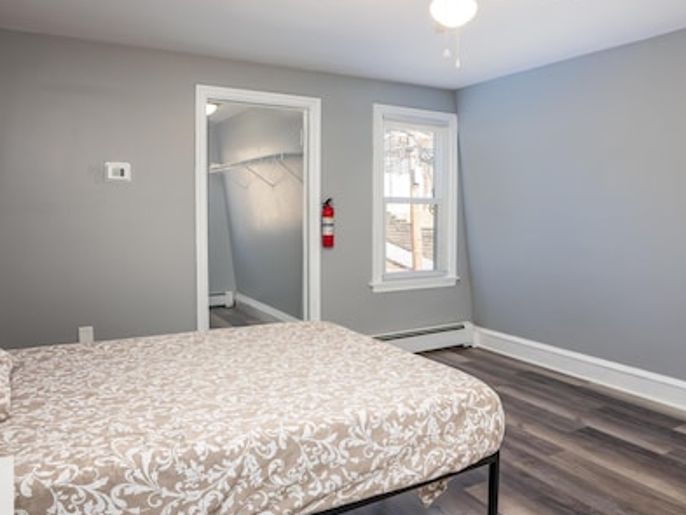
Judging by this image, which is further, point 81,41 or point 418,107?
point 418,107

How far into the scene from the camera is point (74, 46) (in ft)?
11.5

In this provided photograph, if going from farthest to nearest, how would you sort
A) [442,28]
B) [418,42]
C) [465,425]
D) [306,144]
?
[306,144] > [418,42] > [442,28] > [465,425]

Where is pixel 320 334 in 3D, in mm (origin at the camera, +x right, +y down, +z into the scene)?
(-117, 414, 2910)

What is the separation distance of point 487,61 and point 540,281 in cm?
181

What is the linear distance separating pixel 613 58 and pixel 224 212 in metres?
4.91

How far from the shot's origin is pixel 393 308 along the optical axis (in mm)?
4734

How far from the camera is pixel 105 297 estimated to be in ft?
12.1

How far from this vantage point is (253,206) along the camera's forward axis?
6.16 m

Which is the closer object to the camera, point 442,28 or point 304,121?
point 442,28

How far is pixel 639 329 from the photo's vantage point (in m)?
3.61

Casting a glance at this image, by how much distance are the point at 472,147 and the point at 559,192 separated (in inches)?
40.8

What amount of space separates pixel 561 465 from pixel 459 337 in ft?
7.65

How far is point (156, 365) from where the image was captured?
236 centimetres

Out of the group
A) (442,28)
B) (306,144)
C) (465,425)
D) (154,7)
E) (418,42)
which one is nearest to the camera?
(465,425)

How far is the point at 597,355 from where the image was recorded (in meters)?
3.90

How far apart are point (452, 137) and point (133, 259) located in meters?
2.99

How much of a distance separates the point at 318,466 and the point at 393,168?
350 cm

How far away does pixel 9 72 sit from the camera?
3.37m

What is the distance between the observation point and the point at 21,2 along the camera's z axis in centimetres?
294

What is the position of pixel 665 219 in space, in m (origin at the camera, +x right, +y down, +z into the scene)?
(2.14, -0.26, 3.39)

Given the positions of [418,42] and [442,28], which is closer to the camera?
[442,28]

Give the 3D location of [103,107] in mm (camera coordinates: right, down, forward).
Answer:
(-1593, -1010, 3622)
